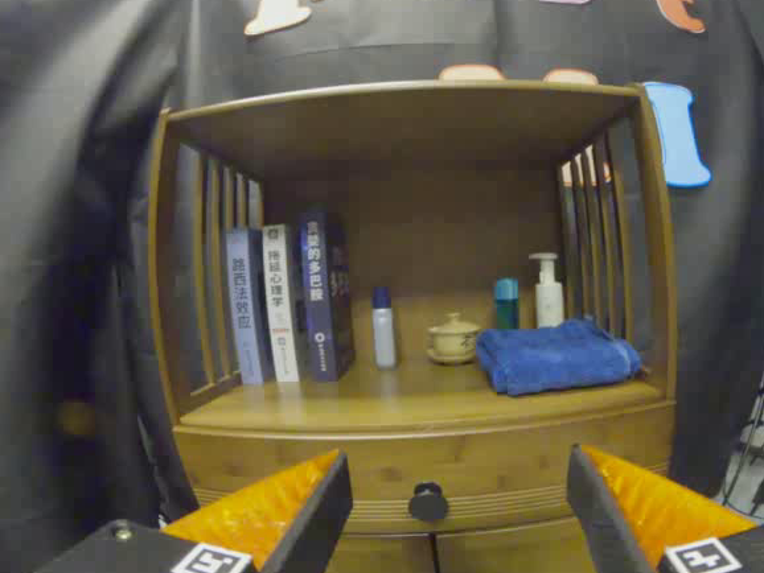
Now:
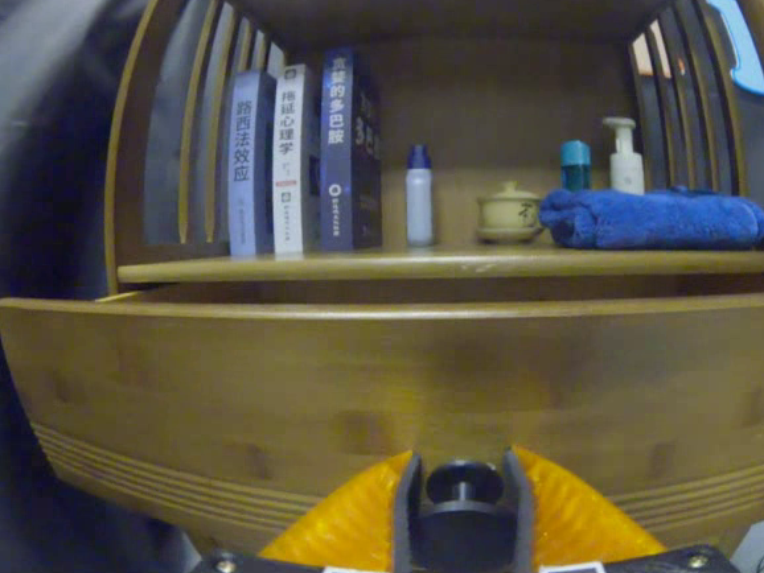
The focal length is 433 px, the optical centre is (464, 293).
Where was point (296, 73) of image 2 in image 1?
[278, 233]
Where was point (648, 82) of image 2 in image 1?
[572, 202]
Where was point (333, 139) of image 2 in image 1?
[315, 296]
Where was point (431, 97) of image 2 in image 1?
[389, 230]
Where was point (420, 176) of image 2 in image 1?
[384, 314]
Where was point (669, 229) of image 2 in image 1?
[557, 382]
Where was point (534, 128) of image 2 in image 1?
[477, 251]
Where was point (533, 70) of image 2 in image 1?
[474, 201]
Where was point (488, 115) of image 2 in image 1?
[437, 246]
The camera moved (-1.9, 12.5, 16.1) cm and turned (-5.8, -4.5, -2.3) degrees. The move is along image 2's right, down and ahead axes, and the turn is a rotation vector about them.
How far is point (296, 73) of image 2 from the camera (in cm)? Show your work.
Match in image 1: (278, 233)
Lens distortion: too large to triangulate
Depth ≈ 41.3 cm
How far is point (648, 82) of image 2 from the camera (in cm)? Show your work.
Match in image 1: (572, 202)
Lens distortion: too large to triangulate
Depth ≈ 54.4 cm
